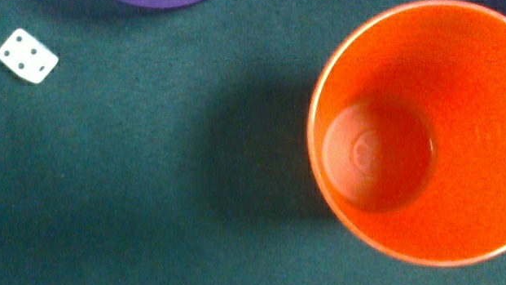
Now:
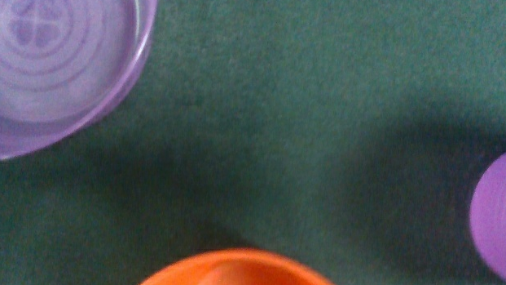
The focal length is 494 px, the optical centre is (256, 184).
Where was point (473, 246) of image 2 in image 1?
out of view
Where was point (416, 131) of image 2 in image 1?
out of view
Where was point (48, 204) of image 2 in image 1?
[188, 67]
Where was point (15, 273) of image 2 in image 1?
[165, 131]
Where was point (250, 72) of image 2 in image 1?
out of view
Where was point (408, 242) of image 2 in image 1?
out of view
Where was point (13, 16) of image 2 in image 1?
out of view
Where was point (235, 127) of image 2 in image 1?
out of view
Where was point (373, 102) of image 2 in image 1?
out of view
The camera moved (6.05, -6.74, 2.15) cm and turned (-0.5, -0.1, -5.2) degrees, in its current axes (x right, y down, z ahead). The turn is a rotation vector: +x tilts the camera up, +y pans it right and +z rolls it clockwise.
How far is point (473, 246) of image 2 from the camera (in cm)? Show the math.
Same point in image 1: out of view, so can't triangulate
Depth by eye ≈ 20.4 cm
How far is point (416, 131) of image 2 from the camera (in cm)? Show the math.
Same point in image 1: out of view, so can't triangulate
Depth by eye ≈ 20.4 cm
